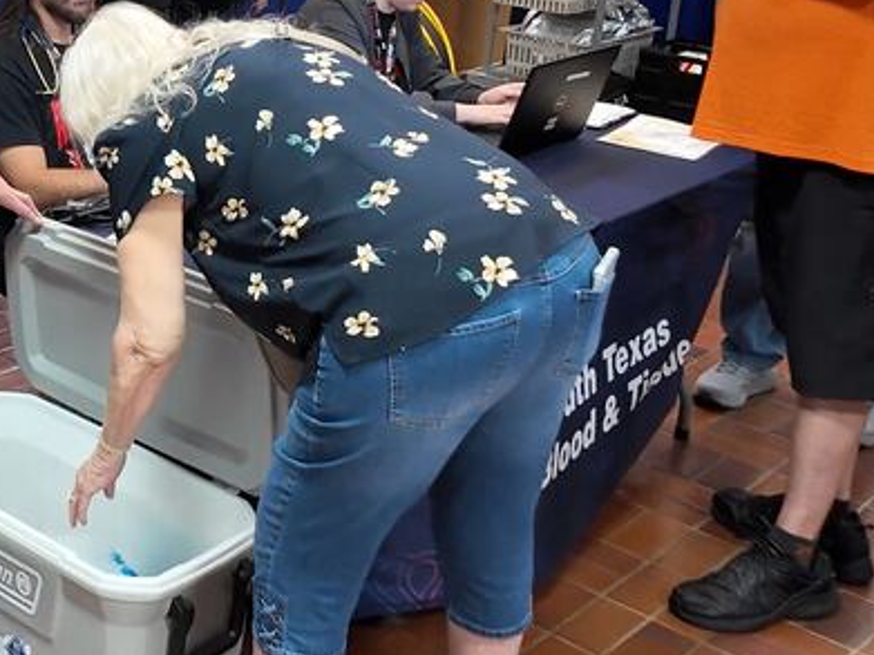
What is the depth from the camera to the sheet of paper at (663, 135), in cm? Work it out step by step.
Edges: (614, 128), (714, 149)
Physical size across the line of sight: about 21.7 cm
Apparent size = sqrt((714 - 614)^2 + (149 - 128)^2) = 102 px
Focal length: about 1340 px
Distance from the camera = focal length * physical size / apparent size = 1340 * 21.7 / 102 = 285.1 cm
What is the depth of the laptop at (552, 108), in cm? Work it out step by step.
Edges: (502, 148), (619, 47)
Physical size across the line of sight: about 30.0 cm
Apparent size = sqrt((619 - 502)^2 + (148 - 47)^2) = 155 px
Distance from the camera = focal length * physical size / apparent size = 1340 * 30.0 / 155 = 259.4 cm
